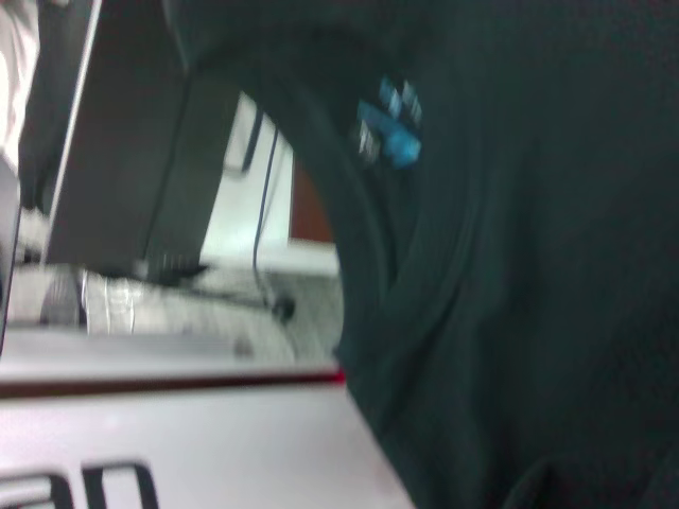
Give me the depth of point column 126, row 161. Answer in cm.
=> I'd estimate 63.7 centimeters.
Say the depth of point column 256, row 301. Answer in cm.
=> Maybe 144.7 centimeters.
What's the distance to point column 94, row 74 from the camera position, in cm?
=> Roughly 57.3 centimeters.
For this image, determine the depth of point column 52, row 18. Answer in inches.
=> Point column 52, row 18 sits about 27.6 inches away.
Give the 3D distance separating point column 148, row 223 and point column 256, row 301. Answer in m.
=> About 0.772 meters, straight-line.
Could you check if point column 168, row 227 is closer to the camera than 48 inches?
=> Yep
